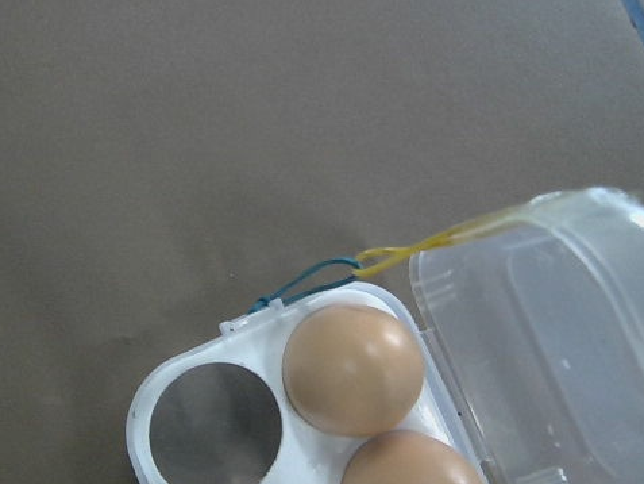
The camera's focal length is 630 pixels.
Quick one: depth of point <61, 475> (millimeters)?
213 millimeters
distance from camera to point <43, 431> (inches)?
8.4 inches
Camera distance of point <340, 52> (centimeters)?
27.4 centimeters
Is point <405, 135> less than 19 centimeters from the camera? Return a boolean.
false
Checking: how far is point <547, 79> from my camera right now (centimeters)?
30.5 centimeters
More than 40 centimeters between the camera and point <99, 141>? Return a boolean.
false
